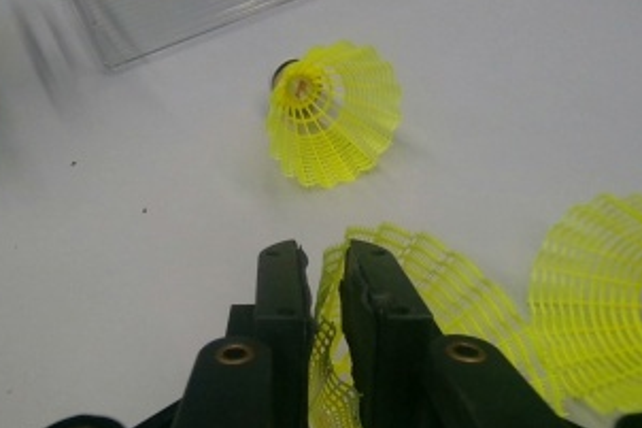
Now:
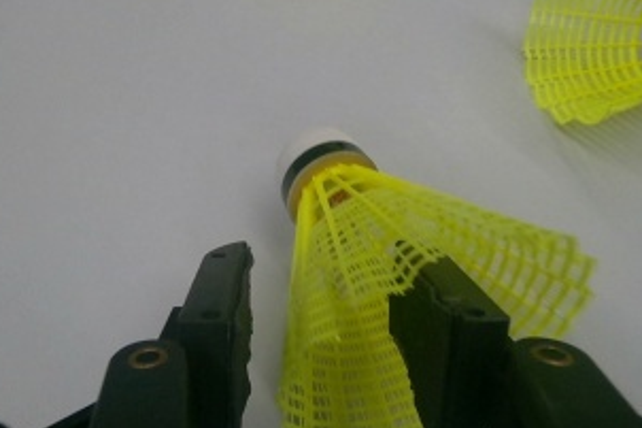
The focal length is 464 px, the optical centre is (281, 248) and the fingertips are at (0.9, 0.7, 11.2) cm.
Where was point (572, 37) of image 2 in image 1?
[574, 294]
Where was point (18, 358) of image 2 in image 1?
out of view
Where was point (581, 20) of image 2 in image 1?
[581, 280]
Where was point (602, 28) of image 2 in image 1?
[602, 288]
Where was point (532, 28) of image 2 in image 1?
[534, 284]
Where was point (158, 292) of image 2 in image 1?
out of view
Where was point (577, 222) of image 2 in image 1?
out of view
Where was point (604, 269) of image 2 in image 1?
out of view
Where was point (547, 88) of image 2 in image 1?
[554, 345]
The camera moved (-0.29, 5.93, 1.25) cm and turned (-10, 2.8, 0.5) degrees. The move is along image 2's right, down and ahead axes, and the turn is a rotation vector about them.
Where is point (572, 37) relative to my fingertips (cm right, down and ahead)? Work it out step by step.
Match in image 1: (574, 294)
Lens distortion: small
Without the rotation = (574, 294) rotated by (10, -2.8, -0.5) degrees = (543, 210)
Parallax in y = 210 − 37 = 173 px
Pixels from centre = 210 − 248 = -38 px
Depth = (focal length × move down − pixels from centre × move ahead) / parallax = (464 × 5.93 − (-38) × 1.25) / 173 = (2751.52 − (-47.5)) / 173 = 2799.02 / 173 = 16.2 cm
Right of the camera ≈ 10.3 cm
Down from the camera ≈ -7.5 cm
From the fingertips = (right, down, depth) − fingertips = (10.3, -7.5, 16.2) − (0.9, 0.7, 11.2) = (9.4, -8.2, 5.0) cm
Between the fingers? no
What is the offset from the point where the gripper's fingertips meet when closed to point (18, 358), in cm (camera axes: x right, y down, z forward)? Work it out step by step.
Match in image 1: out of view, so can't triangulate
Estimated depth ≈ 12.7 cm
Right of the camera = (x − centre x) × depth / focal length = (18 − 281) × 12.7 / 464 = -7.2 cm
Down from the camera = (y − centre y) × depth / focal length = (358 − 248) × 12.7 / 464 = 3.0 cm
From the fingertips = (right, down, depth) − fingertips = (-7.2, 3.0, 12.7) − (0.9, 0.7, 11.2) = (-8.1, 2.3, 1.5) cm
Between the fingers? no
